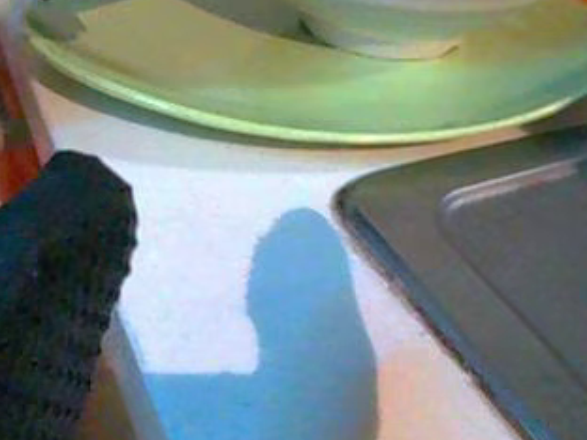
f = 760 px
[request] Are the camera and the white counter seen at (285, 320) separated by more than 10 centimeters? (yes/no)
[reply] Yes.
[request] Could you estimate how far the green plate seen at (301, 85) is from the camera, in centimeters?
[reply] Roughly 25.7 centimeters.
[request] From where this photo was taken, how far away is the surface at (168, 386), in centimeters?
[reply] Roughly 17.2 centimeters.
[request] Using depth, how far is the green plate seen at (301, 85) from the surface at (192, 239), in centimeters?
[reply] Roughly 7.9 centimeters.
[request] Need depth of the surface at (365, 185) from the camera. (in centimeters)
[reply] Roughly 21.9 centimeters.
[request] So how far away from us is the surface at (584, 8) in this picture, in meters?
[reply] Roughly 0.295 meters.
